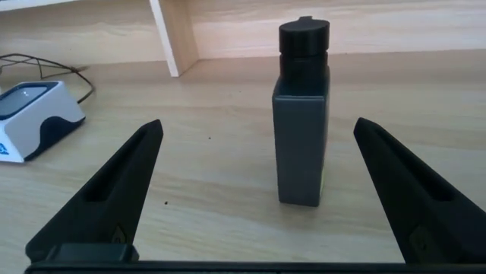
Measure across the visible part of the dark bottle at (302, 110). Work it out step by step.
Real size ≈ 3.4 cm
Endpoints: (273, 109), (328, 112)
Size in the image = √((328 − 273)² + (112 − 109)²) = 55 px
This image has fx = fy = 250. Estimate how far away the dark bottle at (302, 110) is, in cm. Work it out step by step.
Distance from the camera = focal length × real size / size in the image = 250 × 3.4 / 55 = 15.5 cm
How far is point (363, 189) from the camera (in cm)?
21.4
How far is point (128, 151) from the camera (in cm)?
9.6
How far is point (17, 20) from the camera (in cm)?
68.1
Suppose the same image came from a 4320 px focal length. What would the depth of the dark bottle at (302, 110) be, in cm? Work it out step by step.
Distance from the camera = focal length × real size / size in the image = 4320 × 3.4 / 55 = 267.1 cm
